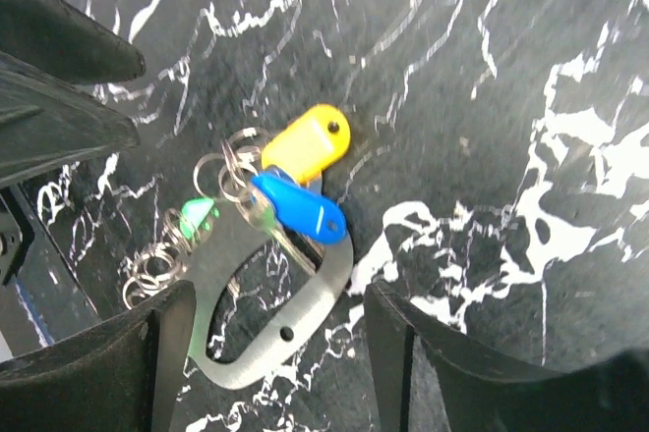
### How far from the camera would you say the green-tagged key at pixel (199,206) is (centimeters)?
Somewhere near 23.2 cm.

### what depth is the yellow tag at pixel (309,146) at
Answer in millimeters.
Maybe 179 mm.

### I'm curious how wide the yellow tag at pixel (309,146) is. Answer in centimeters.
I'd put it at 2.4 cm.

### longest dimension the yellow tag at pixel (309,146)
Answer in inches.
About 1.4 in.

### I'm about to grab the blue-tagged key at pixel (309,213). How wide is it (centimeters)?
Approximately 1.9 cm.

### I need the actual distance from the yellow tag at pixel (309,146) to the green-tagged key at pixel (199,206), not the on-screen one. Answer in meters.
About 0.082 m.

